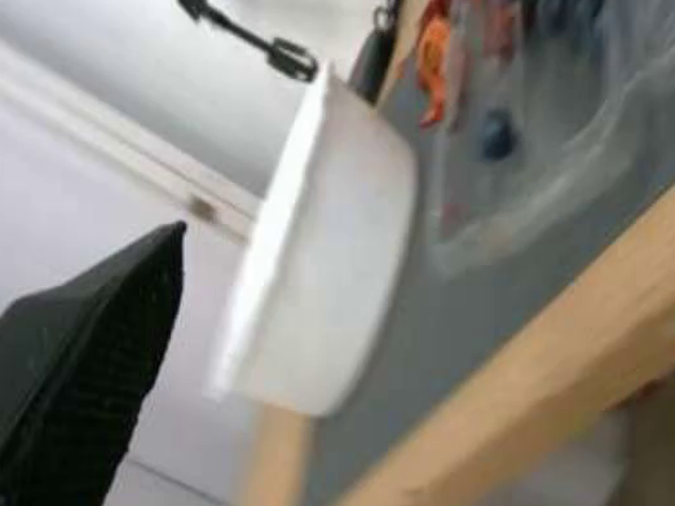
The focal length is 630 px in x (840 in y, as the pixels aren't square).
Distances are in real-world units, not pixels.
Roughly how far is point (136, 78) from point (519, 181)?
100.4 centimetres

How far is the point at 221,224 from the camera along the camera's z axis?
1096 mm

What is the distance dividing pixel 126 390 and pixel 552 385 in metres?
0.179

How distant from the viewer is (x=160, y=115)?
4.013ft

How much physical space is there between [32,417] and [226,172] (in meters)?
1.196

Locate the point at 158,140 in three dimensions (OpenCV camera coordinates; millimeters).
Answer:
(-300, -143, 1090)

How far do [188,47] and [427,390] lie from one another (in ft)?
2.898

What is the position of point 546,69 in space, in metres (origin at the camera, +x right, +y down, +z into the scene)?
(0.111, -0.073, 0.324)

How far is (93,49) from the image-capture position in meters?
1.157

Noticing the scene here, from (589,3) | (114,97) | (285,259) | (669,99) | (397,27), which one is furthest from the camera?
(114,97)

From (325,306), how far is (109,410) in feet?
1.137

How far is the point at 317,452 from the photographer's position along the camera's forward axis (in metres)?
0.518

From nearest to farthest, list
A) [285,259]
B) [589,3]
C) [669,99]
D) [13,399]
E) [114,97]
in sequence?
[13,399] → [669,99] → [589,3] → [285,259] → [114,97]

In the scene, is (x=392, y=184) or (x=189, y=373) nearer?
(x=392, y=184)

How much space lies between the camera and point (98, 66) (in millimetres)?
1182

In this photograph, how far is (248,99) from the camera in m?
1.149

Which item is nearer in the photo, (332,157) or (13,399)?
(13,399)

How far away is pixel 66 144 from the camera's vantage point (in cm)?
103.1

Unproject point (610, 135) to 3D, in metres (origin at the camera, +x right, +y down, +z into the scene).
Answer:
(0.111, -0.036, 0.246)

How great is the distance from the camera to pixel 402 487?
1.111ft

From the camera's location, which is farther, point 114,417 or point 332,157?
point 332,157

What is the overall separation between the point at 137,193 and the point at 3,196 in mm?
210

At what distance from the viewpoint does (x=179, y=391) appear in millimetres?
1131
